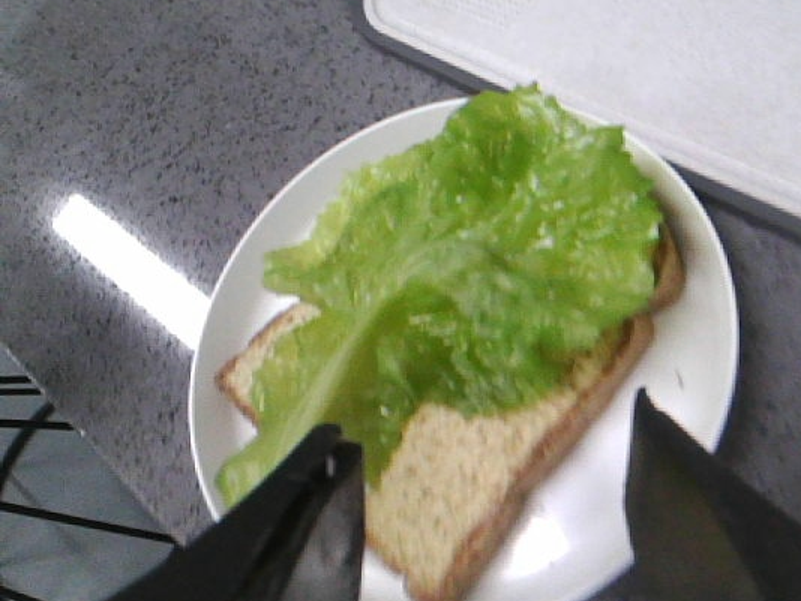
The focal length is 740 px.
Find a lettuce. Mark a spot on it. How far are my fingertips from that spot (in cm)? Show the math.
Where the fingertips would meet: at (494, 472), depth ~ 11.7 cm
Lettuce: at (474, 258), depth ~ 21.2 cm
Ahead = object depth - fingertip depth = 21.2 - 11.7 = 9.5 cm
Right of the fingertips ~ -0.3 cm
Down from the fingertips ~ -3.5 cm
Distance = sqrt(ahead**2 + right**2 + down**2) = sqrt(9.5**2 + (-0.3)**2 + (-3.5)**2) = 10.1 cm
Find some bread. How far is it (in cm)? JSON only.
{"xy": [458, 478], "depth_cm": 21.4}
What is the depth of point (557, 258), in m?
0.212
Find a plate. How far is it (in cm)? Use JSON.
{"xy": [567, 546], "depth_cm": 21.0}
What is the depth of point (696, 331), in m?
0.219
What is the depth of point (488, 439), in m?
0.216
